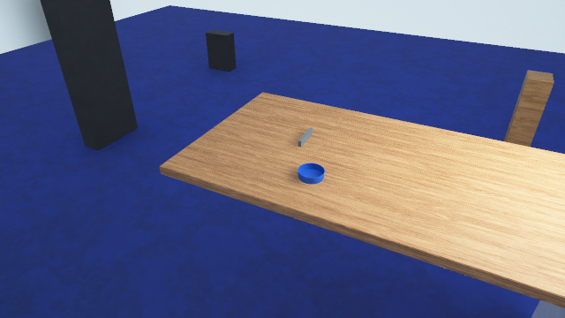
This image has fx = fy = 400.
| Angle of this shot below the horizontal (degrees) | 32 |
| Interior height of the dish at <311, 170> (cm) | 2 |
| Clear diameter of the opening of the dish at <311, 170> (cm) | 7 |
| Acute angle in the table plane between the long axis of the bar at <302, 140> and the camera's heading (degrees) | 25 |
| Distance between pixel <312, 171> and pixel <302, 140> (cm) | 15 |
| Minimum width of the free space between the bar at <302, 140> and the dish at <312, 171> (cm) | 13 |
